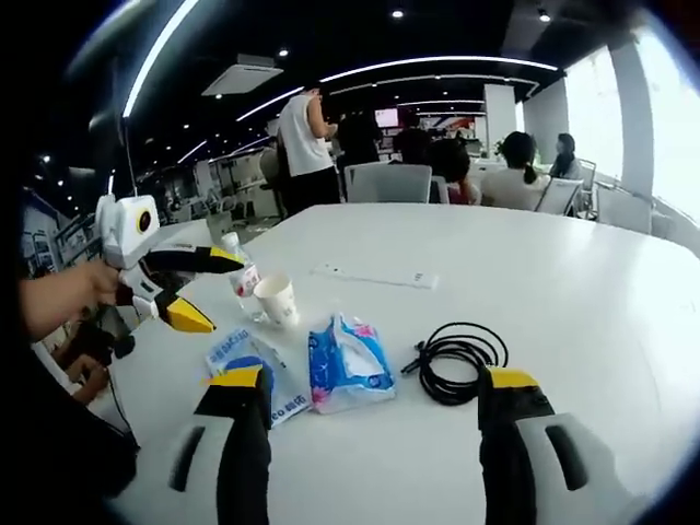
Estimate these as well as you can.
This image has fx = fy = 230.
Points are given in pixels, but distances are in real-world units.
Input: Distance between the point at (251,154) and the point at (467,248) please
Output: 588 centimeters
Input: Give me the range from the camera to the point at (375,420).
Output: 24 centimeters
Input: Taking 30 centimeters as the threshold, is the point at (358,249) beyond it from the camera?
Output: yes
